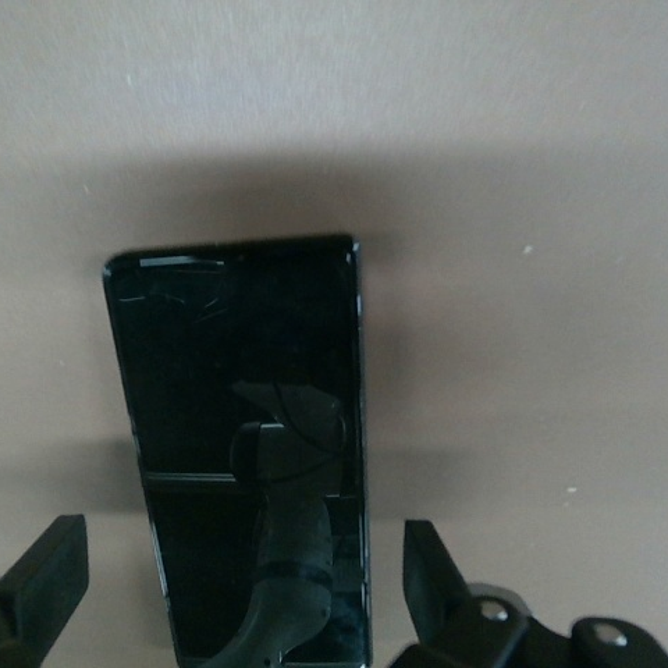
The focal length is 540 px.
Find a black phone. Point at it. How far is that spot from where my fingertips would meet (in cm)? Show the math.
Where the fingertips would meet: pixel (250, 532), depth ≈ 16.4 cm
Black phone: pixel (237, 334), depth ≈ 14.9 cm
Ahead = object depth - fingertip depth = 14.9 - 16.4 = -1.5 cm
Right of the fingertips ≈ -0.3 cm
Down from the fingertips ≈ -6.0 cm
Total distance = √(ahead² + right² + down²) = √((-1.5)² + (-0.3)² + (-6.0)²) = 6.2 cm
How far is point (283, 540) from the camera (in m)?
0.168
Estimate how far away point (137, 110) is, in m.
0.143
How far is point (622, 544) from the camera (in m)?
0.190
